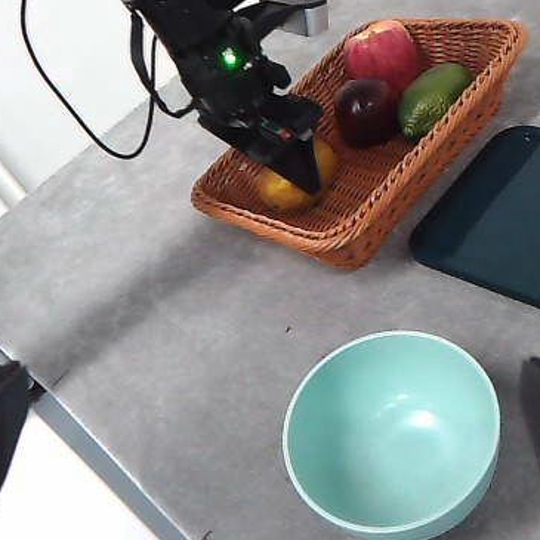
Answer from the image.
### Suppose a robot must pull the bowl at x=394, y=435, not push it, so it ends up further off-centre in the image. Which side of the bowl at x=394, y=435 should the gripper hold, left or right?
right

### For a narrow frame that holds only half the photo, right or left, which half should go in so the bowl at x=394, y=435 is included?
right

